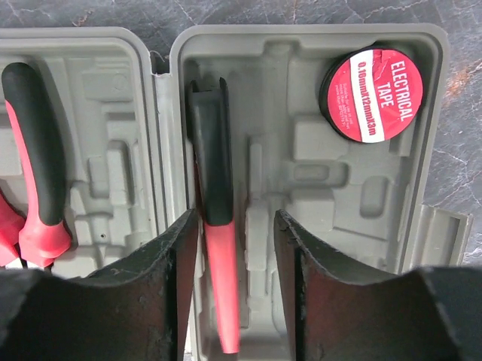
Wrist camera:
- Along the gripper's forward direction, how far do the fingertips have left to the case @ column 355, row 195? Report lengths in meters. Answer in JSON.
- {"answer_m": 0.014}
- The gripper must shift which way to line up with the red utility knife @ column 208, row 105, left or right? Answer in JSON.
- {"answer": "left"}
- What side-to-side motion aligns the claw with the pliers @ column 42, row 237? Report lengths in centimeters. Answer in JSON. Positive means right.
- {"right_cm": -10.3}
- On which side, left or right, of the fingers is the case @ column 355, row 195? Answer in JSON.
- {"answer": "right"}
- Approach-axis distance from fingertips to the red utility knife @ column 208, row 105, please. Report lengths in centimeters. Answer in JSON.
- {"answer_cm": 2.6}
